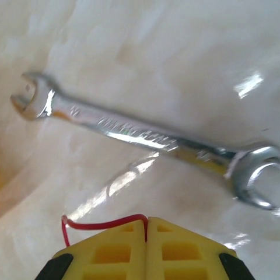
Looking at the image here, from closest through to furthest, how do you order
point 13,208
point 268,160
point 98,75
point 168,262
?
point 168,262, point 268,160, point 98,75, point 13,208

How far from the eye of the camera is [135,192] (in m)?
0.12

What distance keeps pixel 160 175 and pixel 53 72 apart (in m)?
0.08

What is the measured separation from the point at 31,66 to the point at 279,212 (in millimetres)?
151

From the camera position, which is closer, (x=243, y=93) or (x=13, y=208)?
(x=243, y=93)

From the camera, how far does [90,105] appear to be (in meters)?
0.12

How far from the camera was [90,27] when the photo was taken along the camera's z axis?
0.393 ft

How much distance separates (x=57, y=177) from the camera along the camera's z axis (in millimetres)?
135

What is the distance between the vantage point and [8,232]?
15.0 centimetres

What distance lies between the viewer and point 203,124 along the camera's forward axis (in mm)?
109

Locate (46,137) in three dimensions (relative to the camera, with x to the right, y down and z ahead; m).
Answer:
(-0.054, -0.002, 0.134)

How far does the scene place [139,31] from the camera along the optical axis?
113 millimetres

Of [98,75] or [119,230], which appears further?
[98,75]

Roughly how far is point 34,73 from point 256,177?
0.13 m

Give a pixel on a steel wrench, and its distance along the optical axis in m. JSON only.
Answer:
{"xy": [149, 137], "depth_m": 0.115}

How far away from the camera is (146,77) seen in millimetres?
115

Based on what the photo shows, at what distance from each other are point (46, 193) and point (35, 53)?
0.266 ft

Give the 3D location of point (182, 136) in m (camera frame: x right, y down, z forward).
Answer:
(0.021, -0.002, 0.110)
